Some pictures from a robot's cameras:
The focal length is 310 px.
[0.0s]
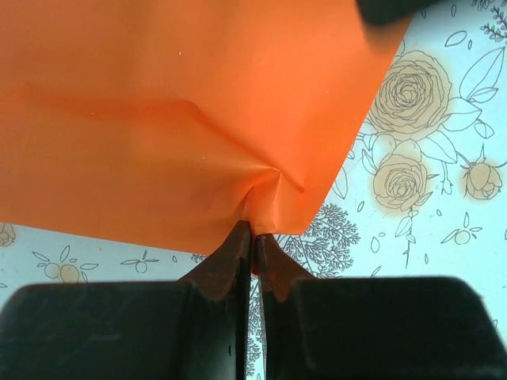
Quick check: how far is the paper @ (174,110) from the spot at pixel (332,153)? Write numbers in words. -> Eight centimetres
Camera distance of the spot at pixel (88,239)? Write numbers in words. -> Seventeen centimetres
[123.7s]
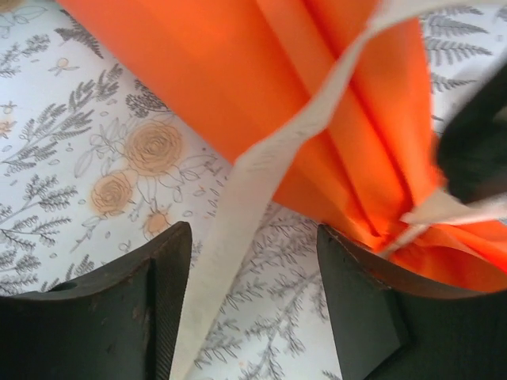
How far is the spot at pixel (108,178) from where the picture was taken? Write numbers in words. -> Twenty-one centimetres
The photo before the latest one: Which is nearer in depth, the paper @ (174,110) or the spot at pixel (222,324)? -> The spot at pixel (222,324)
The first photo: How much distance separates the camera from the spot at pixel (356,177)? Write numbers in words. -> Fifteen centimetres
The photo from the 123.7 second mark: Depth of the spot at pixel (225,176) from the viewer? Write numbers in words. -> Twenty-one centimetres
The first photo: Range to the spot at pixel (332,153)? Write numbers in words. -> Fifteen centimetres
